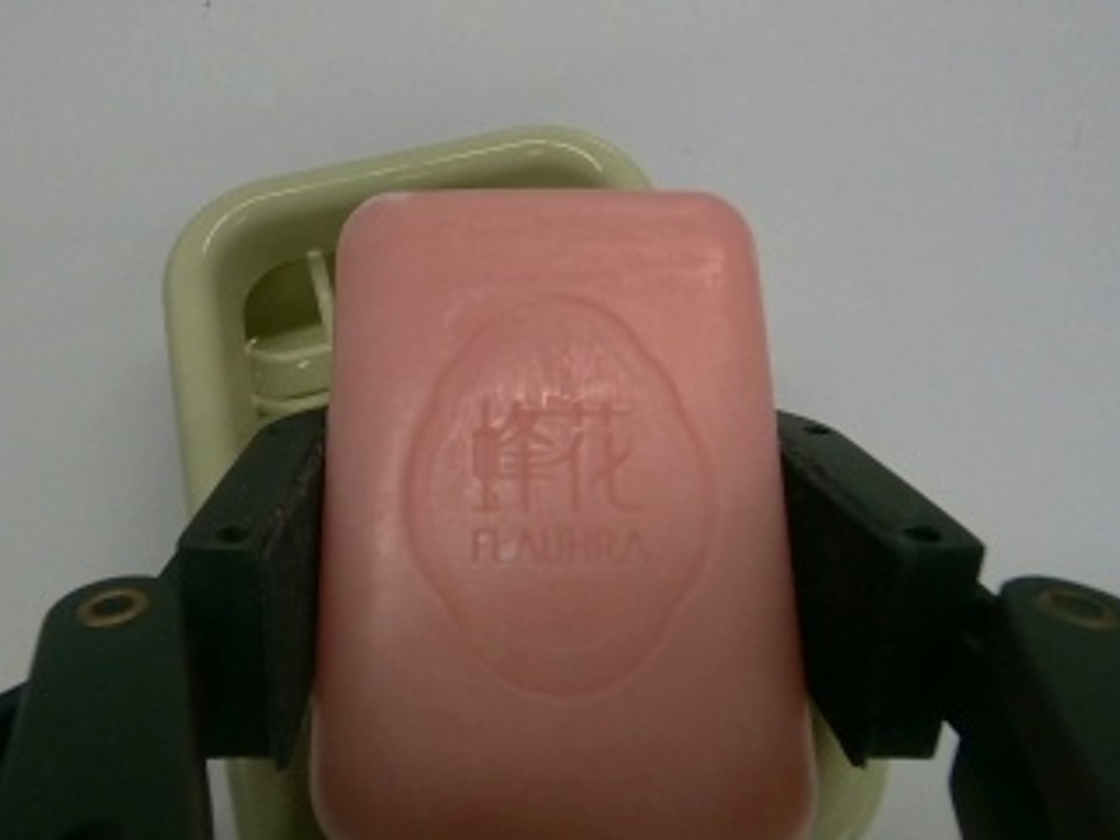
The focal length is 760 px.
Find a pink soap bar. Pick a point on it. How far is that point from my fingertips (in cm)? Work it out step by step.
Where the fingertips would meet: pixel (523, 470), depth: about 11.4 cm
Pink soap bar: pixel (558, 680), depth: about 7.5 cm
Forward = object depth - fingertip depth = 7.5 - 11.4 = -3.9 cm
Right of the fingertips: about 0.0 cm
Down from the fingertips: about 1.8 cm
Total distance = sqrt(forward^2 + right^2 + down^2) = sqrt((-3.9)^2 + 0.0^2 + 1.8^2) = 4.3 cm
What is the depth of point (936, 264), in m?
0.163
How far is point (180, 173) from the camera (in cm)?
17.2
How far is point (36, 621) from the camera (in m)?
0.134
